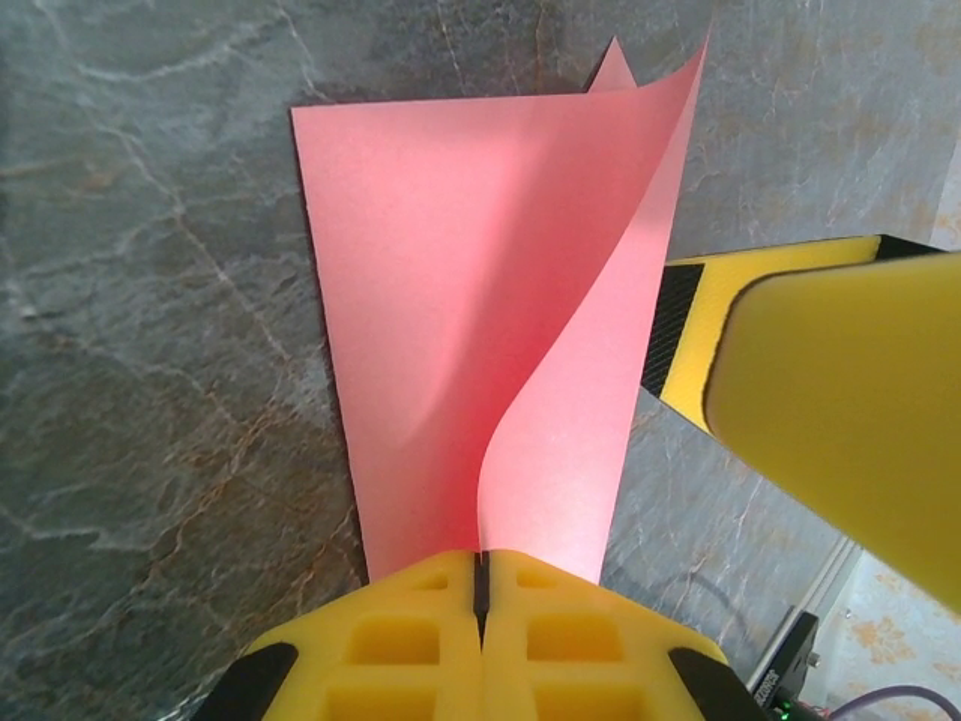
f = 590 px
Figure out the distance from the fingertips to the paper at (491, 232). Report lengths in cm. Round it. Return JSON.
=> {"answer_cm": 5}
